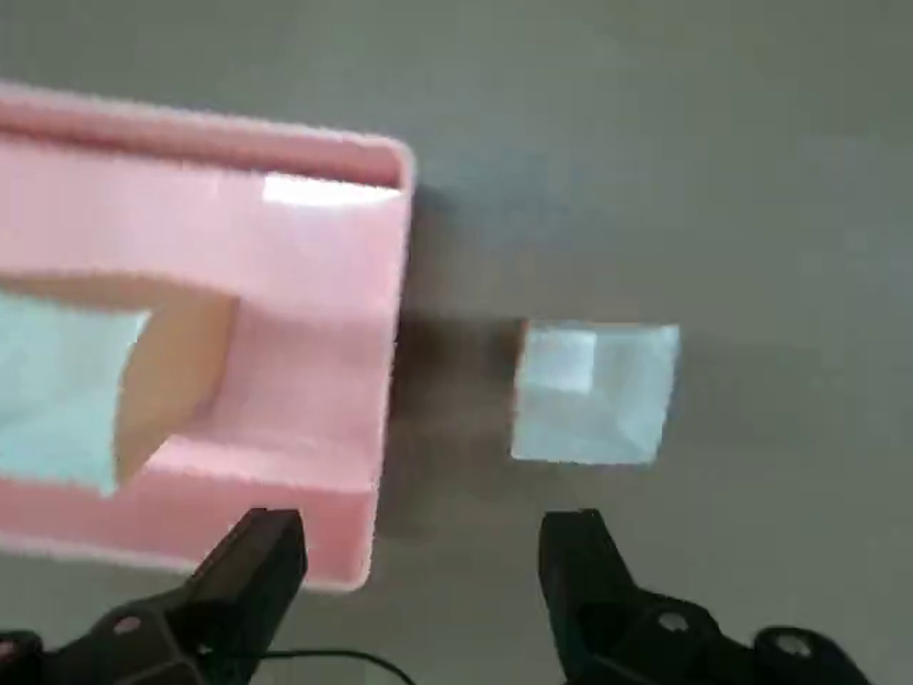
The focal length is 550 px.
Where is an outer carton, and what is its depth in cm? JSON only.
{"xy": [592, 393], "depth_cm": 27.0}
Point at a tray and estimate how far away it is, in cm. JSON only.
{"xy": [328, 243], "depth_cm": 36.7}
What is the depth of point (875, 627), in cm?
41.1
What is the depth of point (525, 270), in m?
0.370
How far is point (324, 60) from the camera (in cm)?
34.8
